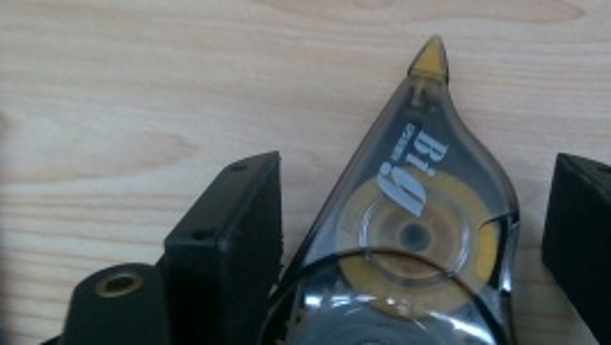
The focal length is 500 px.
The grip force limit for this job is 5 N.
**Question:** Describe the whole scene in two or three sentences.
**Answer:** A translucent, smoky-grey correction tape dispenser with yellow parts inside lies on a light wood-grain surface, its tip pointing toward the top of the photo. Black gripper fingers stand on its left and right.

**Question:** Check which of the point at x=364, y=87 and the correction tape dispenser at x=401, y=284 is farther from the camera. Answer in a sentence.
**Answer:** Depth comparison of the point at x=364, y=87 and the correction tape dispenser at x=401, y=284: the farther is the point at x=364, y=87.

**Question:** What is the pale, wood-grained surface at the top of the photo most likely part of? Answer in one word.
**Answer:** Table

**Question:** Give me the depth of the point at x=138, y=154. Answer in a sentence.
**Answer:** The camera is separated from the point at x=138, y=154 by 13 centimeters.

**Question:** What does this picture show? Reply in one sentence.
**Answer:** A see-through correction tape dispenser with a yellow tip lies on a light wood-grain surface between the black jaws of a gripper.

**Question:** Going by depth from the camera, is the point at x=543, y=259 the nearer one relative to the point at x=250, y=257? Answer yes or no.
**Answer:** no

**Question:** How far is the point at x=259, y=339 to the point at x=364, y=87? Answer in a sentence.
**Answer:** Taking depth into account, the point at x=259, y=339 and the point at x=364, y=87 are 7 centimeters apart.

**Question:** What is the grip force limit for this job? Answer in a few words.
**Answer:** 5 N

